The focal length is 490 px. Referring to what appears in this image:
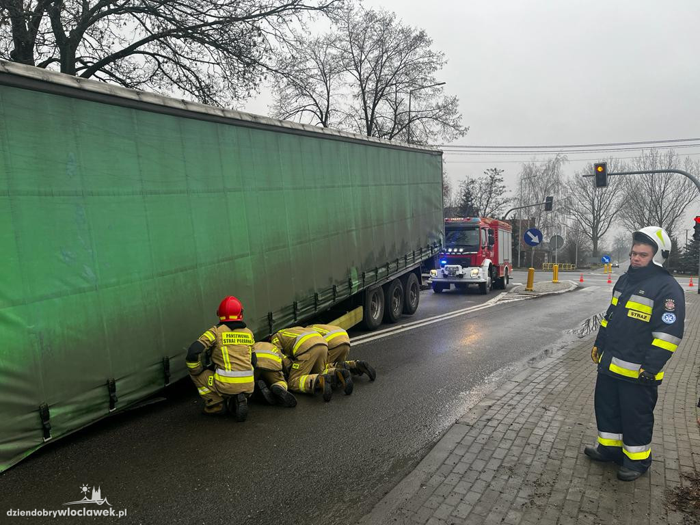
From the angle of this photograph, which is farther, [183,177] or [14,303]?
[183,177]

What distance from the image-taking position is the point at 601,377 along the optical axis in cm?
398

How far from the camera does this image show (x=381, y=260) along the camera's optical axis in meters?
10.3

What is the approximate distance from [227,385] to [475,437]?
2494mm

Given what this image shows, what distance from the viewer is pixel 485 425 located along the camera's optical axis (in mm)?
4832

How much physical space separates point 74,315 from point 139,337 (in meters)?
0.72

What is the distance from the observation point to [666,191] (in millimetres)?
59562

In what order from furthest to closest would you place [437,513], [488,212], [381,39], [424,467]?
[488,212] → [381,39] → [424,467] → [437,513]

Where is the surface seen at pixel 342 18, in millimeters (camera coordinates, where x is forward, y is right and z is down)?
(16562, -244, -8314)

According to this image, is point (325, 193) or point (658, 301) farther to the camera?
point (325, 193)

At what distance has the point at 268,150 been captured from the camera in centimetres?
661

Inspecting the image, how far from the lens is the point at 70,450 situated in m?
4.29

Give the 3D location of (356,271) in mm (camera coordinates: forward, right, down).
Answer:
(9211, 123, 162)

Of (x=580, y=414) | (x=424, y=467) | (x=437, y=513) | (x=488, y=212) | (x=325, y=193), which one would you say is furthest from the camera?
(x=488, y=212)

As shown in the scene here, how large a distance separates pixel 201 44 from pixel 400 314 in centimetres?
928

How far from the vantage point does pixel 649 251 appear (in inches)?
149

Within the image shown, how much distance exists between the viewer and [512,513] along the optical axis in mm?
3270

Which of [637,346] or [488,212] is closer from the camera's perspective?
[637,346]

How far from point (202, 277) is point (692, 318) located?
13103mm

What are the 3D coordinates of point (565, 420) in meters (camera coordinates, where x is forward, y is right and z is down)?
(4.89, 2.16, 1.59)

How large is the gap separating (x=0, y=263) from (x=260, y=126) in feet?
12.0

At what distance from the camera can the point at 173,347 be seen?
5.14m

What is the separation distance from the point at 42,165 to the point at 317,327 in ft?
11.9
